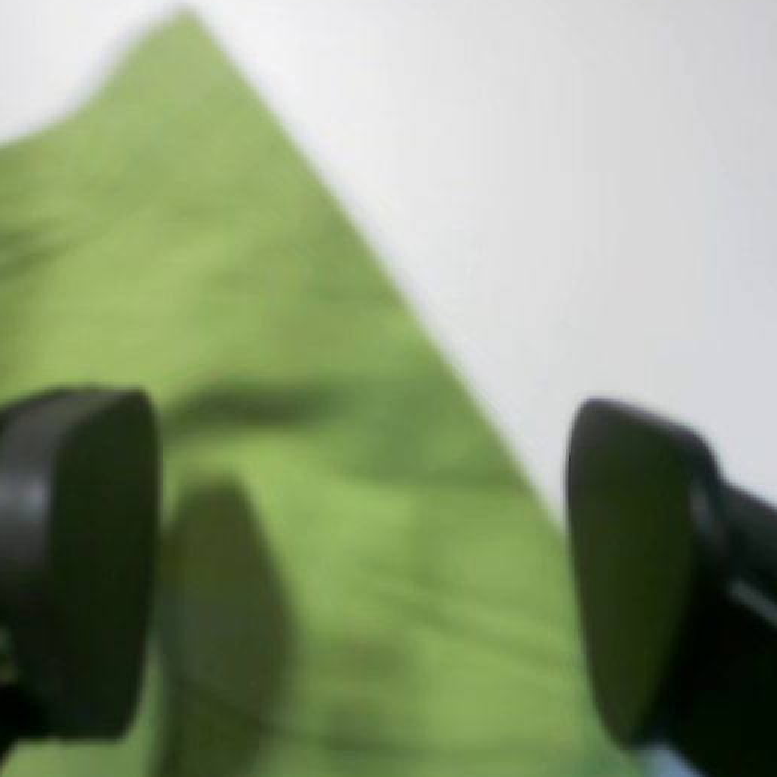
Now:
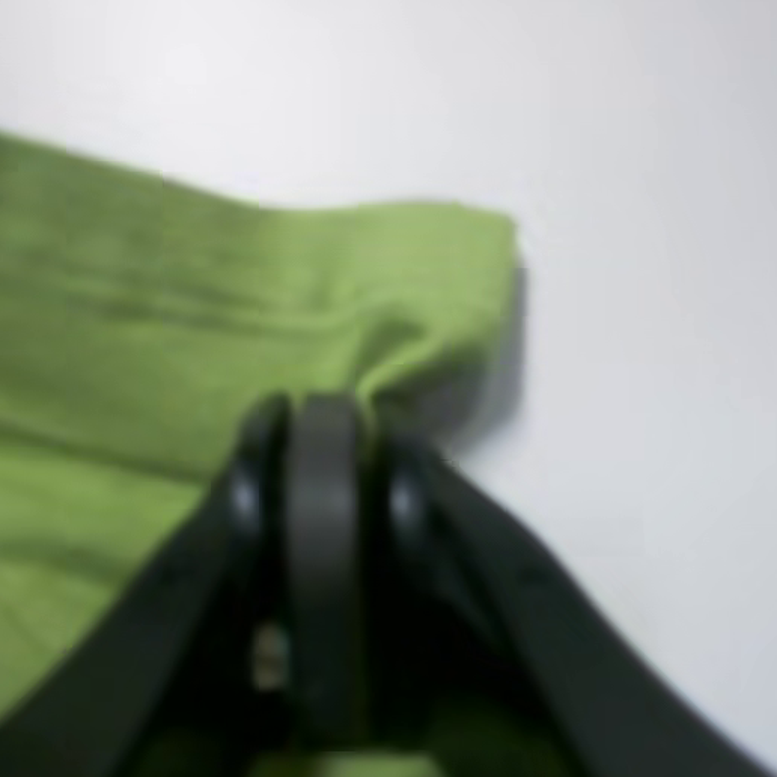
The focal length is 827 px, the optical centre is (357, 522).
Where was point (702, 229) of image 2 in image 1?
[613, 223]
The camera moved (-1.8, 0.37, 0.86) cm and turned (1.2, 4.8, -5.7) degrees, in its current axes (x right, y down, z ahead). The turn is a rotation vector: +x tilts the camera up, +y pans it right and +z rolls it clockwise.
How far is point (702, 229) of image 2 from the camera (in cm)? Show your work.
Same point in image 1: (613, 223)
Lens distortion: small
Without the rotation = (613, 223) rotated by (-1.2, -4.8, 5.7) degrees = (564, 272)
Parallax in x = 564 - 702 = -138 px
Pixels from centre = 564 - 357 = 207 px
Depth = (focal length × move right - pixels from centre × move ahead) / parallax = (827 × (-1.8) - 207 × 0.86) / (-138) = (-1488.6 - 178.02) / (-138) = -1666.62 / (-138) = 12.1 cm
